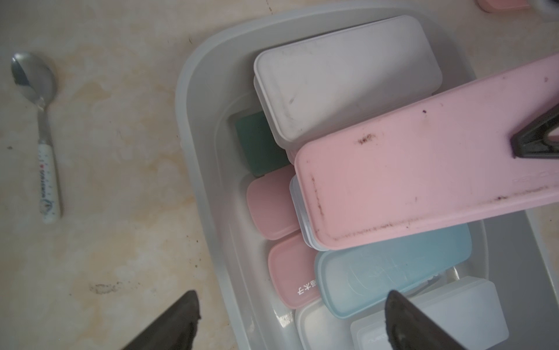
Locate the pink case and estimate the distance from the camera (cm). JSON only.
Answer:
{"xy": [423, 176], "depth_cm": 15.0}

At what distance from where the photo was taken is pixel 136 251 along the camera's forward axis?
223mm

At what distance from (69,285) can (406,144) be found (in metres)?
0.354

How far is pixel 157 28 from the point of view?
0.257m

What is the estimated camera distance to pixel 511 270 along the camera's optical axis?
23.6 centimetres

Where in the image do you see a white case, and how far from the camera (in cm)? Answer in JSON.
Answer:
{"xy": [341, 78], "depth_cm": 19.2}

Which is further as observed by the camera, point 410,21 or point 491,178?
point 410,21

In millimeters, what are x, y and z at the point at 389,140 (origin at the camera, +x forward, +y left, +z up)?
(155, -82, 33)

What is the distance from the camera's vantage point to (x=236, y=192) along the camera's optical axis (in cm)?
25.2

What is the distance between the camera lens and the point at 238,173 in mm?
255

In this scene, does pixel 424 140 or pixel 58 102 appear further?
pixel 58 102

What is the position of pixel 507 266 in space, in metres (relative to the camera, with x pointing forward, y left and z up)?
(0.239, -0.272, -0.093)

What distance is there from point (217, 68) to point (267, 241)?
0.190 m

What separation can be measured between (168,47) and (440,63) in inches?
13.48

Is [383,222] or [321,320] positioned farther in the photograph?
[321,320]

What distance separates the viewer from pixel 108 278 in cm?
21.5

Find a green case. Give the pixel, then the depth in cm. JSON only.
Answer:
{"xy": [257, 142], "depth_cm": 23.7}

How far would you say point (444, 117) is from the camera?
0.486 ft

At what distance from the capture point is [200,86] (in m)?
0.185

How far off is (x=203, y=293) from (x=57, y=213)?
0.174m
